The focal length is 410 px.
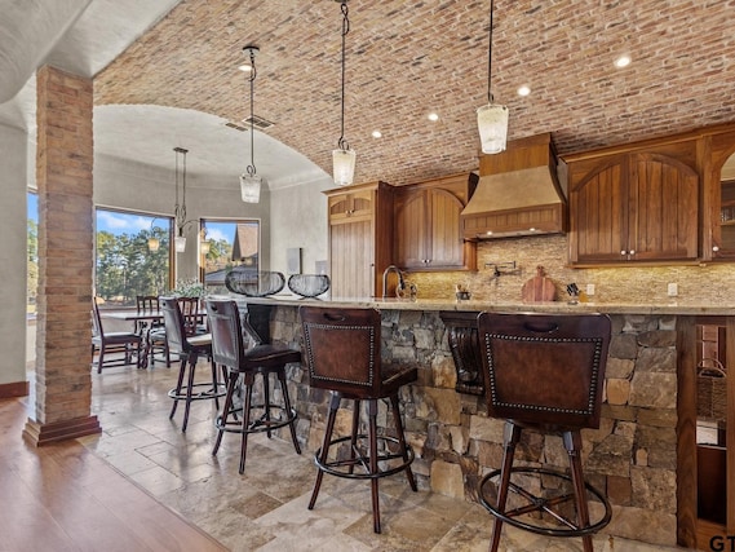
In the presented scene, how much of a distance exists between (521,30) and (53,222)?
3815mm

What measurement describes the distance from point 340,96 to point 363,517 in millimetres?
3791

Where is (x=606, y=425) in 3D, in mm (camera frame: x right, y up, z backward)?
(1108, -693, -1834)

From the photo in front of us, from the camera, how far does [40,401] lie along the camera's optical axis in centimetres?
311

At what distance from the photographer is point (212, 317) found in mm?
2731

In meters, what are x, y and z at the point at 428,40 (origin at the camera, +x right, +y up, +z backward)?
(0.51, 1.94, -3.32)

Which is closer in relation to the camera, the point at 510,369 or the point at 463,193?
the point at 510,369

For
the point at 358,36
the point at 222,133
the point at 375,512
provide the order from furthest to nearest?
the point at 222,133 → the point at 358,36 → the point at 375,512

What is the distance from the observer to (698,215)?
360 centimetres

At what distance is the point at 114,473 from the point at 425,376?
2.00 metres

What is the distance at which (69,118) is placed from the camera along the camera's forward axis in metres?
3.19

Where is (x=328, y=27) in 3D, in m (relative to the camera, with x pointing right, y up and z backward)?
(-0.30, 1.97, -3.22)

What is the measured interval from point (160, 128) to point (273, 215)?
9.65 ft

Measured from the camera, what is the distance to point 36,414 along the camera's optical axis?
316 cm

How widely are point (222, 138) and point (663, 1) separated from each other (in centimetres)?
549

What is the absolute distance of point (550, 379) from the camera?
58.0 inches

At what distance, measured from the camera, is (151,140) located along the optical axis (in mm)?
6393

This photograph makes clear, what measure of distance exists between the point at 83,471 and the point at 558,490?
2.76 m

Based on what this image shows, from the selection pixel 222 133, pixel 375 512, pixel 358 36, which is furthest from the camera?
pixel 222 133

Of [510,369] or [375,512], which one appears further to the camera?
[375,512]

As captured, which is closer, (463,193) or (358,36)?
(358,36)

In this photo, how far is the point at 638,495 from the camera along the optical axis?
176cm

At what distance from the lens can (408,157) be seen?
17.2 ft
